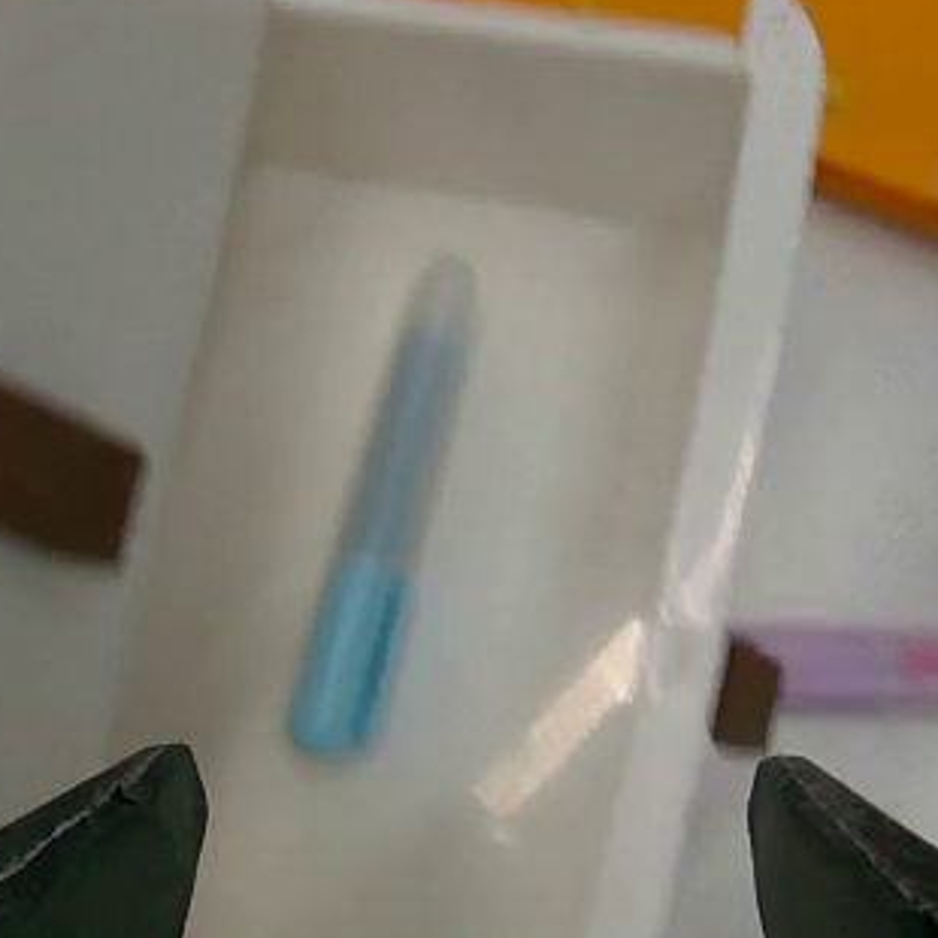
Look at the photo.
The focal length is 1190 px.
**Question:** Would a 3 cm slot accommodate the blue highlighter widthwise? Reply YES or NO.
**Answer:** YES

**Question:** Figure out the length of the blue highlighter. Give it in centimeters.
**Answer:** ~12.2 cm

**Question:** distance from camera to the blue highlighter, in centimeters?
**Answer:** ~26.5 cm

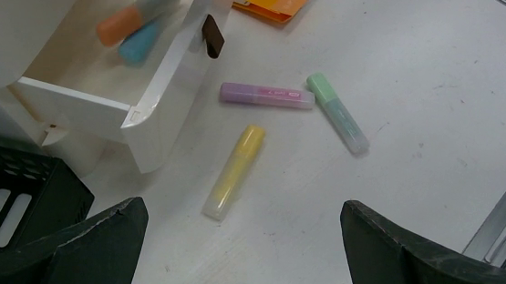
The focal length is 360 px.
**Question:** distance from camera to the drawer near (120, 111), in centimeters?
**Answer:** ~26.0 cm

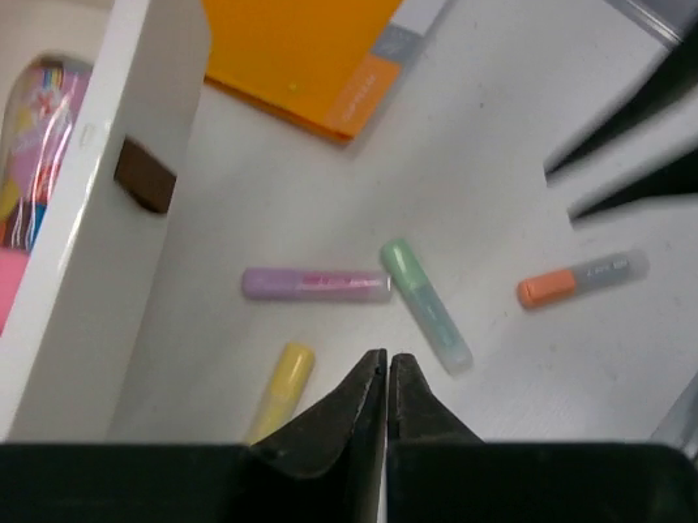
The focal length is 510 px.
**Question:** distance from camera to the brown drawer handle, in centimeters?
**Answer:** ~22.3 cm

